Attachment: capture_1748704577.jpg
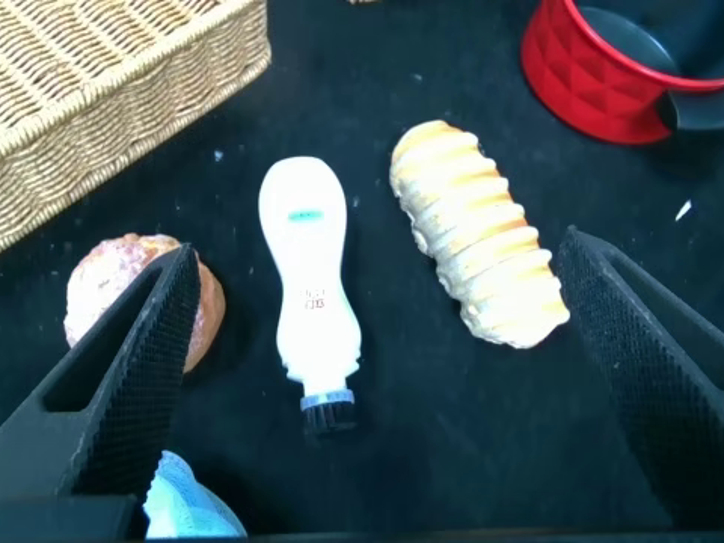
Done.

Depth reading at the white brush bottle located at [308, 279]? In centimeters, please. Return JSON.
{"estimate_cm": 24.9}

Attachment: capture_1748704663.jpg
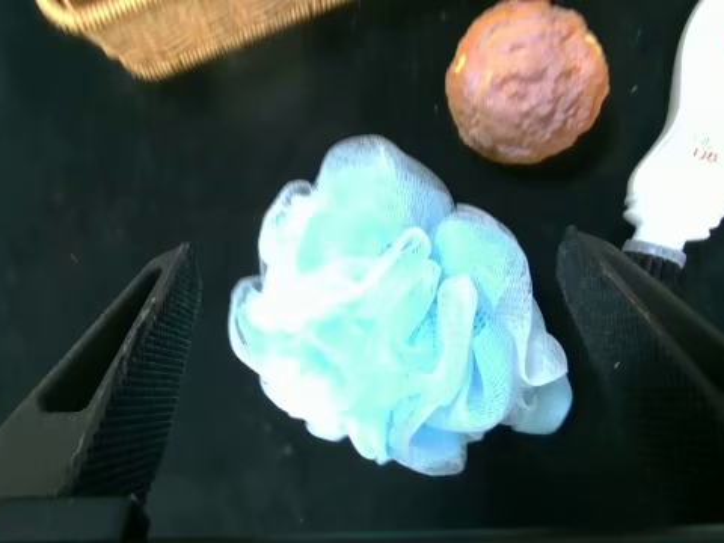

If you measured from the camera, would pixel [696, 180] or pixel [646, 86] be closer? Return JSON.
{"estimate": "pixel [696, 180]"}

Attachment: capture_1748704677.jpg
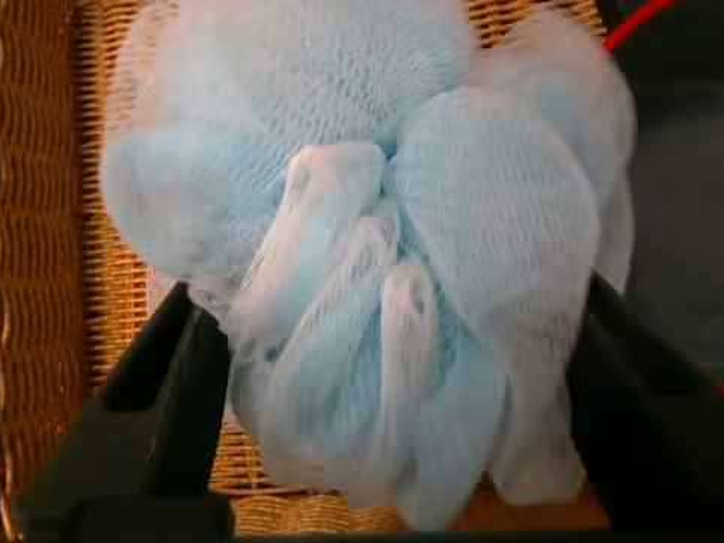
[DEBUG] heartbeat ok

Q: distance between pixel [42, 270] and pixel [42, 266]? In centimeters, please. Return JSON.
{"estimate_cm": 0.2}

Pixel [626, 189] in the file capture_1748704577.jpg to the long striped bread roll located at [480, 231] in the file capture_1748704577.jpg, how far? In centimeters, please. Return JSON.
{"estimate_cm": 14.5}

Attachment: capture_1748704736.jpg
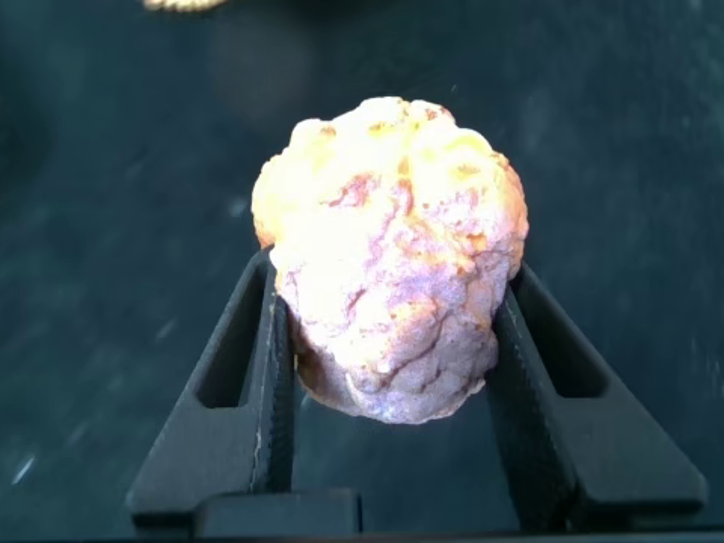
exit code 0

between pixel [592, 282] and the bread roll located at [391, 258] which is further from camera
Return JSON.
{"estimate": "pixel [592, 282]"}

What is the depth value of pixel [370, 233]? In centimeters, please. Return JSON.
{"estimate_cm": 9.0}

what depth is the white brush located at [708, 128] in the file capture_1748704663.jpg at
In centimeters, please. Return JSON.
{"estimate_cm": 22.3}

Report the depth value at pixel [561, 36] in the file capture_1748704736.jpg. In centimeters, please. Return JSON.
{"estimate_cm": 21.3}

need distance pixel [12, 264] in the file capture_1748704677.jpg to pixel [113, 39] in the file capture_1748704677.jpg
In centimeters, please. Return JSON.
{"estimate_cm": 14.1}

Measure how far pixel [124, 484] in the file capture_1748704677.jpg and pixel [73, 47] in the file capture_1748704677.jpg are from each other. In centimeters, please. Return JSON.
{"estimate_cm": 29.2}

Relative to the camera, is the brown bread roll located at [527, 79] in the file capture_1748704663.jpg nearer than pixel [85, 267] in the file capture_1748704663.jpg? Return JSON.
{"estimate": true}

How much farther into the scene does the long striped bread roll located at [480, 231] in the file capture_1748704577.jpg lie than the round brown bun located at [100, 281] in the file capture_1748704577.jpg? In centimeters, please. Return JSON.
{"estimate_cm": 6.0}

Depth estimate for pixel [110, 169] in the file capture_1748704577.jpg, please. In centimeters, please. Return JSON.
{"estimate_cm": 28.3}

